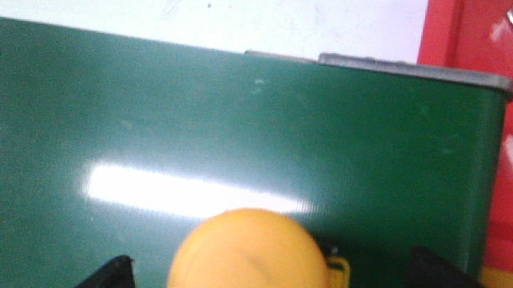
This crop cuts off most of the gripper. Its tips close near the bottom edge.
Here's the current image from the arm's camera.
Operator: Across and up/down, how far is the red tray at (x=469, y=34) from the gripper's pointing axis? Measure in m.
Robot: The gripper should go 0.11m right and 0.06m up.
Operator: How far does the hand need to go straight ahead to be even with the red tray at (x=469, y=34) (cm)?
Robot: About 16cm along the axis.
